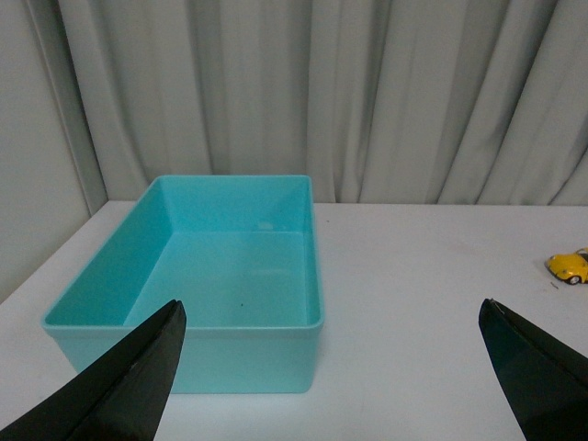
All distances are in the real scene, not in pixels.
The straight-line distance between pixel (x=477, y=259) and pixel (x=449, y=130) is 22.2cm.
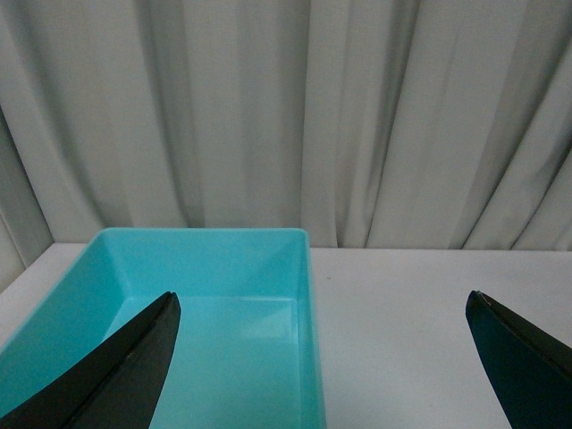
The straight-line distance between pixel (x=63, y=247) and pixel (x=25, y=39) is 29.5cm.
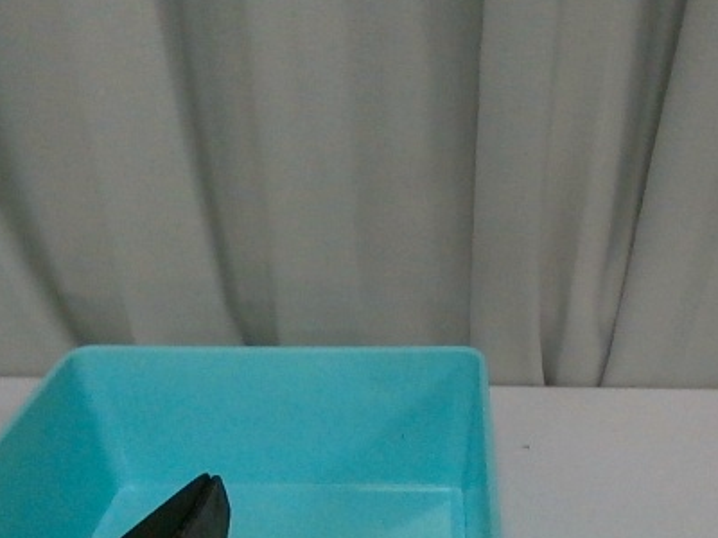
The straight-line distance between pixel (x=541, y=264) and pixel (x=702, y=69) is 15.8cm.
